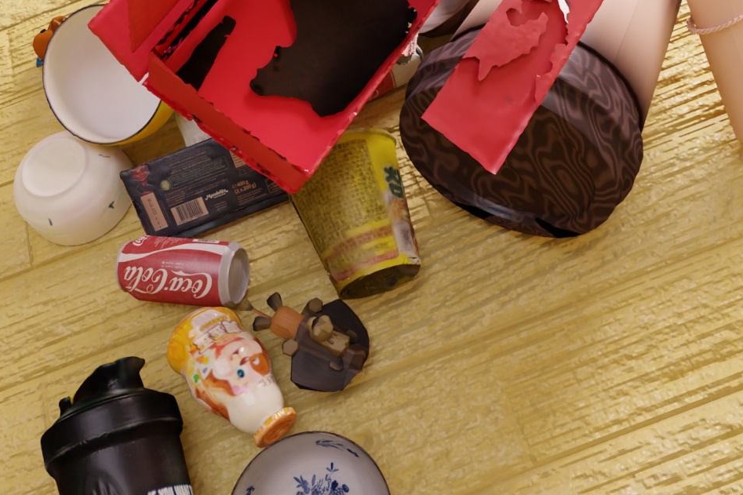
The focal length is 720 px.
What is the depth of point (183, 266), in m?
0.554
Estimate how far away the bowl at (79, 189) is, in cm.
64.0
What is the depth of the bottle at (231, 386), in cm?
53.0
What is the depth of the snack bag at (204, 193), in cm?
61.0
